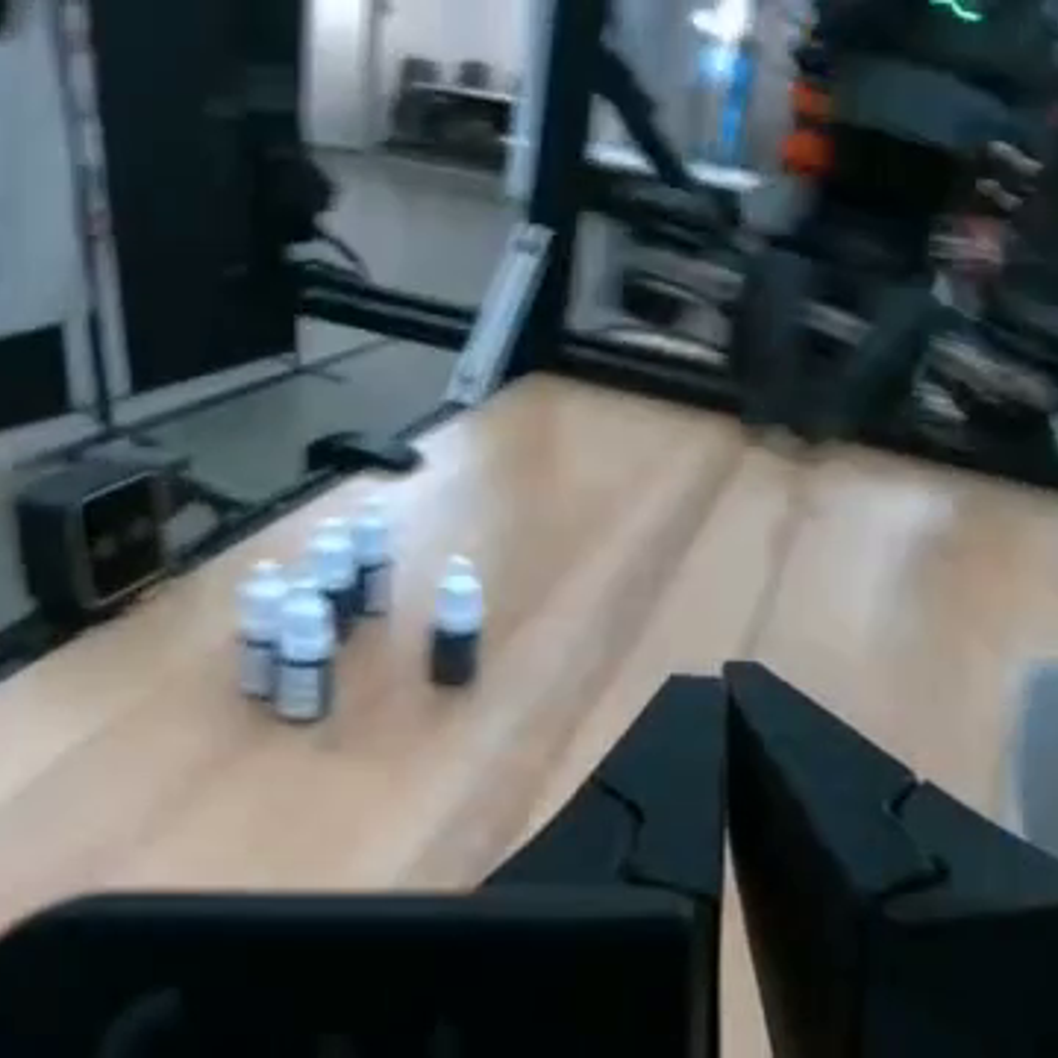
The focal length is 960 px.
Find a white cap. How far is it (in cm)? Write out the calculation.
Pixel: (462, 598)
Endpoints: (459, 556), (459, 633)
Apparent size = 633 - 556 = 77 px
Actual size ≈ 2.8 cm
Distance = focal length · actual size / apparent size = 960 · 2.8 / 77 = 34.9 cm
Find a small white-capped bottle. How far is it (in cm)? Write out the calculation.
Pixel: (265, 586)
Endpoints: (263, 562), (263, 697)
Apparent size = 697 - 562 = 135 px
Actual size ≈ 4.8 cm
Distance = focal length · actual size / apparent size = 960 · 4.8 / 135 = 34.1 cm
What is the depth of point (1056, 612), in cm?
49.5
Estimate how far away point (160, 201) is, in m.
2.562
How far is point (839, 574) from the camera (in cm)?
49.5
